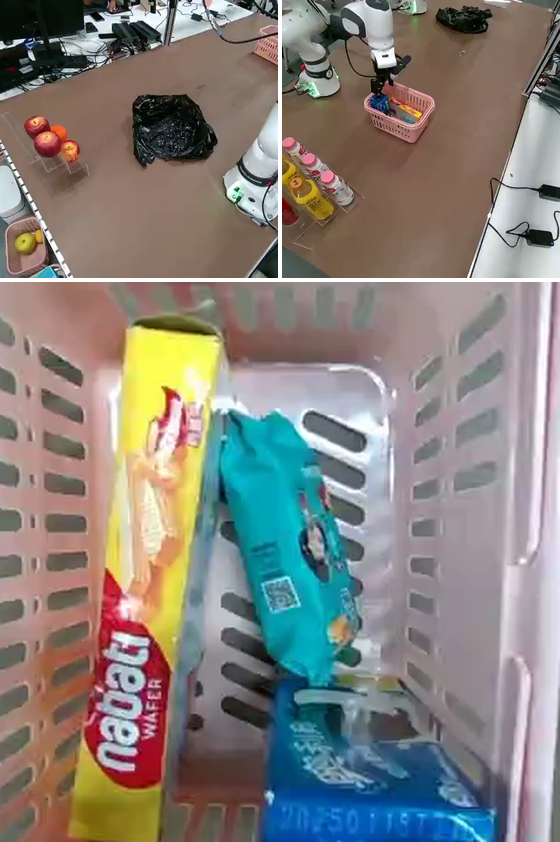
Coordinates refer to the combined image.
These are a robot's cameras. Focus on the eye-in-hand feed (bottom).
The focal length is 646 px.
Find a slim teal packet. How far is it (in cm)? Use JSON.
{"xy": [288, 547], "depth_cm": 28.1}
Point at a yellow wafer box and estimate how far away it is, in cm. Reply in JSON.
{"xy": [144, 655], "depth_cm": 23.8}
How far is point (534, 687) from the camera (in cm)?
18.8
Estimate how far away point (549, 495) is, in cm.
17.9
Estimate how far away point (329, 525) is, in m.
0.305
